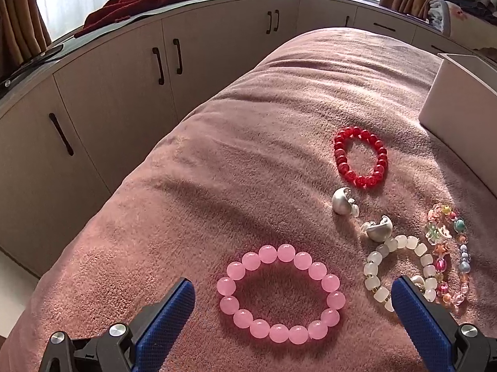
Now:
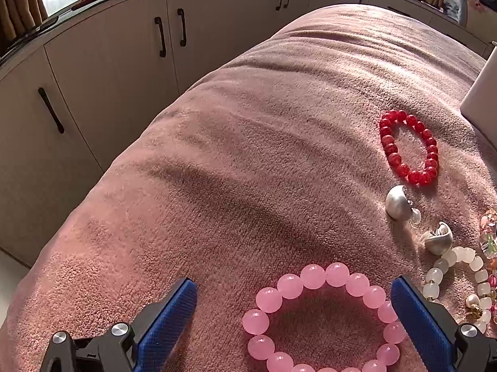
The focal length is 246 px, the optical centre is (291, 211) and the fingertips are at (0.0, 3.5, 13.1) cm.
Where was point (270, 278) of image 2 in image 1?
[238, 256]
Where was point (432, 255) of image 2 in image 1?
[374, 242]
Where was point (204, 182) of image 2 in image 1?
[193, 192]
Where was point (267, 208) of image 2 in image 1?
[236, 208]
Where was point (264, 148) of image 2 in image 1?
[237, 165]
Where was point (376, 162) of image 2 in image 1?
[326, 171]
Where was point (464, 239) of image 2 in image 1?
[409, 229]
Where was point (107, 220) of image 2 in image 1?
[121, 221]
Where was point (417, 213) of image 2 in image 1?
[356, 208]
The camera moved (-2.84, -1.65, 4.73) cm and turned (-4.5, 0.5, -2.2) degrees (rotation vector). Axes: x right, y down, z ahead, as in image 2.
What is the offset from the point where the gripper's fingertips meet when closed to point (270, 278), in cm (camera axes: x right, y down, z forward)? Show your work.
Match in image 1: (238, 256)
Lens distortion: small
Corrected for the turn = (238, 256) rotated by (4.5, -0.5, 2.2) degrees = (235, 234)
Parallax in y = 234 - 278 = -44 px
Pixels from centre = 234 - 211 = 23 px
Depth = (focal length * move down - pixels from centre * move ahead) / parallax = (246 * (-1.65) - 23 * 4.73) / (-44) = (-405.9 - 108.79) / (-44) = -514.69 / (-44) = 11.7 cm
Right of the camera = (x - centre x) * depth / focal length = (270 - 291) * 11.7 / 246 = -1.0 cm
Down from the camera = (y - centre y) * depth / focal length = (278 - 211) * 11.7 / 246 = 3.2 cm
From the fingertips = (right, down, depth) - fingertips = (-1.0, 3.2, 11.7) - (0.0, 3.5, 13.1) = (-1.0, -0.3, -1.4) cm
Between the fingers? yes
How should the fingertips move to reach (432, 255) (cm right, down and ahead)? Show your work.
Match in image 1: (374, 242)
Lens distortion: too large to triangulate
Estimated depth ~ 13.5 cm
Right of the camera ~ 8.9 cm
Down from the camera ~ 2.8 cm
From the fingertips = (right, down, depth) - fingertips = (8.9, 2.8, 13.5) - (0.0, 3.5, 13.1) = (8.9, -0.7, 0.4) cm
Between the fingers? no
